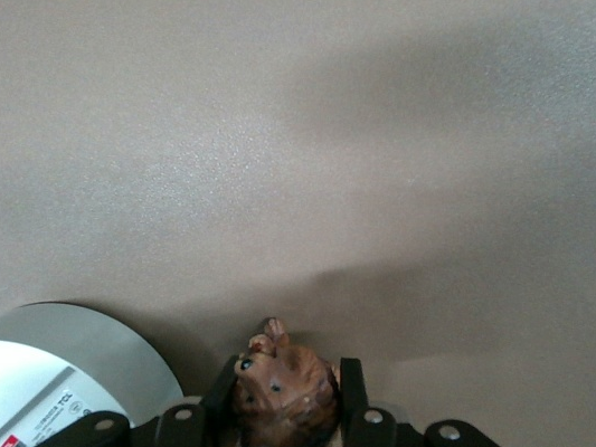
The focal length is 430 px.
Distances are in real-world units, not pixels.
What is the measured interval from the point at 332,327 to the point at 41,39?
16.4 cm

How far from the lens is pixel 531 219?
165 mm

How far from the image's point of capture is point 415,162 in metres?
0.166

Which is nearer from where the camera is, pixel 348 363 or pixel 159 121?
pixel 348 363

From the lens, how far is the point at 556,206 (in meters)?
0.162

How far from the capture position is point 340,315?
0.183m

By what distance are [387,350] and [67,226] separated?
0.484 feet

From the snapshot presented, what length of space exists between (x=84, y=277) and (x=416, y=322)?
146 mm

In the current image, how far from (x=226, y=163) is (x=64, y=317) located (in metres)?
0.095

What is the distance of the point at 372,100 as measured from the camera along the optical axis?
0.538 ft

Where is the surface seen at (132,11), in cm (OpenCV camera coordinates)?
(-6.3, -8.0, 16.9)

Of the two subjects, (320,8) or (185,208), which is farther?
(185,208)

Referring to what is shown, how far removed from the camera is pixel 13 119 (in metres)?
0.184

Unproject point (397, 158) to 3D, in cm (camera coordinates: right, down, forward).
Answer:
(3.9, -2.5, 16.7)

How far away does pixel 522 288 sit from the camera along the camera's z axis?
17.0 cm

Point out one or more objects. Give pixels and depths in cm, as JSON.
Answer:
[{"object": "small orange-brown lion statue", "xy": [284, 392], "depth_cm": 11.8}]

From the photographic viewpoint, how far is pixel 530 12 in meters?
0.151

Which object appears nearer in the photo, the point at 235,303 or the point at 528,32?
the point at 528,32
